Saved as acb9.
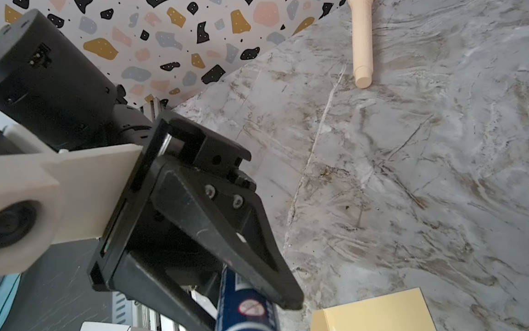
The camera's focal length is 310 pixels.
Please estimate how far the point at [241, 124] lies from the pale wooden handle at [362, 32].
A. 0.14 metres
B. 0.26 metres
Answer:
B
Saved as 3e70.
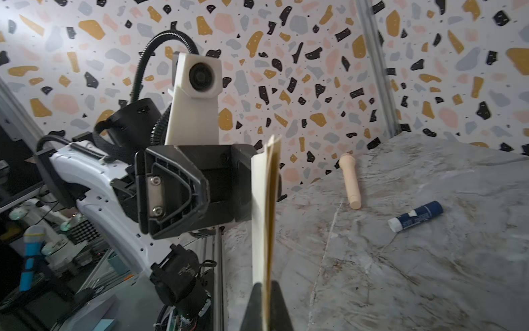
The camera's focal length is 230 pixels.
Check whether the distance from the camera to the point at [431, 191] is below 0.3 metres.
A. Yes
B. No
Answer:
B
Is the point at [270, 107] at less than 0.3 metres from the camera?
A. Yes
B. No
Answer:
B
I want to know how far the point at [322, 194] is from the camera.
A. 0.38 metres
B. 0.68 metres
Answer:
B
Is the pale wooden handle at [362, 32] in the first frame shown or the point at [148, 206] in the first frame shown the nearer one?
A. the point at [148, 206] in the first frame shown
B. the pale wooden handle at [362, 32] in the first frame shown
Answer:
A
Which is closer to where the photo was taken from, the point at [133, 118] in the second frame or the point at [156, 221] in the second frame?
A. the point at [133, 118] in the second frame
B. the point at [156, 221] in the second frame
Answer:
B
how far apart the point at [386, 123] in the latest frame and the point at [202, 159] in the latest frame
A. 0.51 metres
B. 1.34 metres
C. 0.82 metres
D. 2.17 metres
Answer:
C
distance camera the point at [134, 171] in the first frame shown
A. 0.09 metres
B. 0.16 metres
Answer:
B
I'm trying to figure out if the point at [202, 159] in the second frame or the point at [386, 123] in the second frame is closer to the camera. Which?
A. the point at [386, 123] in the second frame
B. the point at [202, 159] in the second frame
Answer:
B
